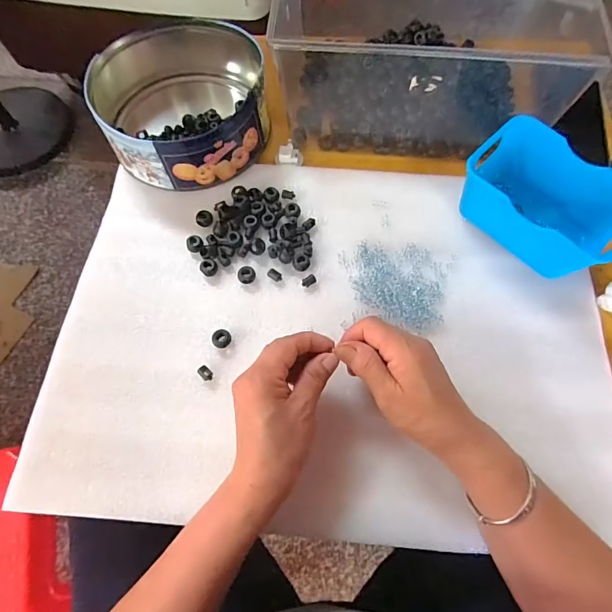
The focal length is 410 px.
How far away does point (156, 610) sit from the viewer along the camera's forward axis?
26.1cm

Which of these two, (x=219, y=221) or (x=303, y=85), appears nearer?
(x=219, y=221)

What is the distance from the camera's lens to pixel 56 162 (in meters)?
1.144

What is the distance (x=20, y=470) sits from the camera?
328mm

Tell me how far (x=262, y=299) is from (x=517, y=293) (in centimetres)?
25.4

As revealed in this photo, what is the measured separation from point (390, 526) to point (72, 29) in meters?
1.220

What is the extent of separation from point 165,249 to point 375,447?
0.290 meters

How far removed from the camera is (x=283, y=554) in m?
0.761

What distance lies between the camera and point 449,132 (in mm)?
475

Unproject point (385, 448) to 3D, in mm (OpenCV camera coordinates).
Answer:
(70, 125, 357)

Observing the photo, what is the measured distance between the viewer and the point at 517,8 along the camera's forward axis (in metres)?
0.498

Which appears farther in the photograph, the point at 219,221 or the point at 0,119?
the point at 0,119

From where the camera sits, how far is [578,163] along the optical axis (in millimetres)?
397

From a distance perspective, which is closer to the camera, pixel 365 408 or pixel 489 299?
pixel 365 408

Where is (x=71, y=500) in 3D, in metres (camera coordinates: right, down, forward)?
(-0.189, 0.157, 0.327)

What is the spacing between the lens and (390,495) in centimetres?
34.9

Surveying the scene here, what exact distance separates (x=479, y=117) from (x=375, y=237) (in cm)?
21.6

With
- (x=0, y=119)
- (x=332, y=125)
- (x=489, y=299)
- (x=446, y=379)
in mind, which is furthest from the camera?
(x=0, y=119)

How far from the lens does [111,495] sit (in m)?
0.337

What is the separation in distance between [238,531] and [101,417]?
0.169 meters

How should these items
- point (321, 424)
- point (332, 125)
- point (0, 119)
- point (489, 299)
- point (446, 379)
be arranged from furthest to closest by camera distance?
1. point (0, 119)
2. point (332, 125)
3. point (489, 299)
4. point (321, 424)
5. point (446, 379)

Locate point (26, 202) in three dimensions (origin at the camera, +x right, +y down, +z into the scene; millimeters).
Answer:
(-774, -287, 1119)

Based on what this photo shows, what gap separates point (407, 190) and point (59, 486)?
43.7cm
